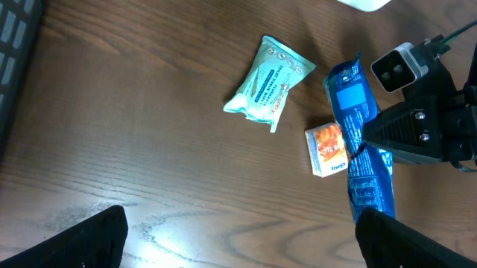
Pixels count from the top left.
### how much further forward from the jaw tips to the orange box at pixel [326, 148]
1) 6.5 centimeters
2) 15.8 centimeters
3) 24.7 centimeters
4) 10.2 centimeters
3)

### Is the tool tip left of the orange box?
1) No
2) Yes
2)

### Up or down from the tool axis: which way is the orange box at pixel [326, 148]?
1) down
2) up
1)

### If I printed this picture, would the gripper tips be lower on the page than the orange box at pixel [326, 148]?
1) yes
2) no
1)

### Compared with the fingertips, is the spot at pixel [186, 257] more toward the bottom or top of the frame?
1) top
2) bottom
2)

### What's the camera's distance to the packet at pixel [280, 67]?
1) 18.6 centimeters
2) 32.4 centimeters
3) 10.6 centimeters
2)

